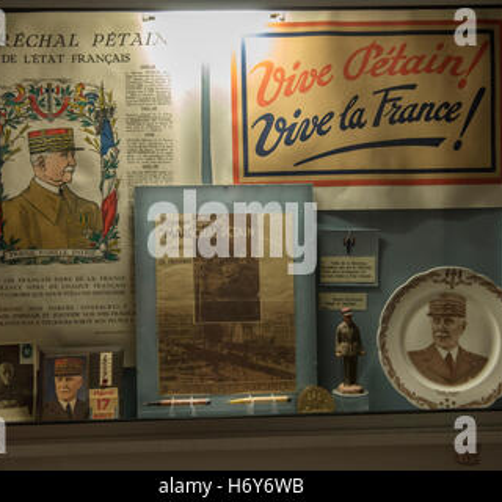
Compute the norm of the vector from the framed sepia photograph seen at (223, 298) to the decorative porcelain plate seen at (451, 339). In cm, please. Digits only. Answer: 39
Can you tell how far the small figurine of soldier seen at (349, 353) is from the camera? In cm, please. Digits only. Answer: 143
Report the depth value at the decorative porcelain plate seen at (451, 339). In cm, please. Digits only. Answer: 143
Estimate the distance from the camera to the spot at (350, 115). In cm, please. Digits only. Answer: 143
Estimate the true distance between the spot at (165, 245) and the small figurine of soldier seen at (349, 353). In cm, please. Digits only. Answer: 36
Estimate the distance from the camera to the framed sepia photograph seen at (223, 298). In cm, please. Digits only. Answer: 141
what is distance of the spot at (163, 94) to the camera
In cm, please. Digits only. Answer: 142
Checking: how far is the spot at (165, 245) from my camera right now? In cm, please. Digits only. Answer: 141
